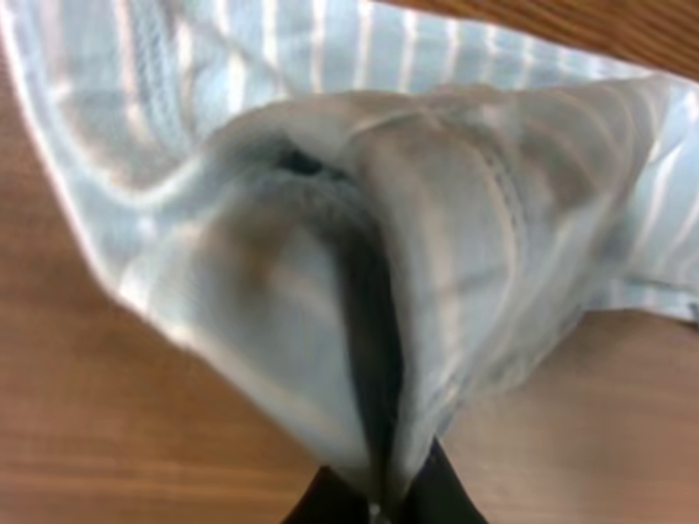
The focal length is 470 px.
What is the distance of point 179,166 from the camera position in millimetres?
113

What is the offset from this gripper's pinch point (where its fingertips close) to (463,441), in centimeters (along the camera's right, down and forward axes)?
(3.4, 3.1, 7.3)

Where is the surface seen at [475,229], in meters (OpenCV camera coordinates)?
(0.031, -0.008, 0.112)

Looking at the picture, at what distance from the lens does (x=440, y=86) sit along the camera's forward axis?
0.118 m

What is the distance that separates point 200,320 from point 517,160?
3.59 inches

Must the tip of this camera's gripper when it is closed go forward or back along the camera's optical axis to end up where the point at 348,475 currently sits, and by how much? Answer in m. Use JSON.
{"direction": "back", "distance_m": 0.028}

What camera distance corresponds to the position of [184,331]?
5.07 inches

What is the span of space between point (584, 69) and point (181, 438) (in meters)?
0.156

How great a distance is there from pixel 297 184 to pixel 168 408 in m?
0.076

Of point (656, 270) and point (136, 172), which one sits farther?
point (656, 270)

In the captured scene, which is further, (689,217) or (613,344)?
(613,344)

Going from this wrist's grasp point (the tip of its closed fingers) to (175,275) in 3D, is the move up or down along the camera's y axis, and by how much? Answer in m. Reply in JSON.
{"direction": "up", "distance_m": 0.031}

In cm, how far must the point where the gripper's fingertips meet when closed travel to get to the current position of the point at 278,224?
5.3

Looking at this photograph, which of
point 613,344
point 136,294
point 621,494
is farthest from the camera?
point 621,494

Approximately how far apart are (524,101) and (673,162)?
57mm

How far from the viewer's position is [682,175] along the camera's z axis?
13.8cm

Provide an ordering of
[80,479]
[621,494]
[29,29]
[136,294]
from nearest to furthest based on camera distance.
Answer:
[29,29] < [136,294] < [80,479] < [621,494]

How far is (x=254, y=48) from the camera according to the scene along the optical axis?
10.8 cm

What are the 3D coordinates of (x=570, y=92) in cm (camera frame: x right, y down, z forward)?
(6.0, -4.6, 12.3)

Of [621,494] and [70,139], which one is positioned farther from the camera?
[621,494]

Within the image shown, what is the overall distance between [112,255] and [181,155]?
1.17 inches

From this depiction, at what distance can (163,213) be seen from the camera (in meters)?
0.116

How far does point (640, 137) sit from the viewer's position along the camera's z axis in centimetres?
12.8

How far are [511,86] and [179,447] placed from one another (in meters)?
0.140

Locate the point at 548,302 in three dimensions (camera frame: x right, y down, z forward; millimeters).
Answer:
(62, 12, 142)

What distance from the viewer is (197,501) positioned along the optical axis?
0.155 meters

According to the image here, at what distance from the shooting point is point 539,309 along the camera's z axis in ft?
0.469
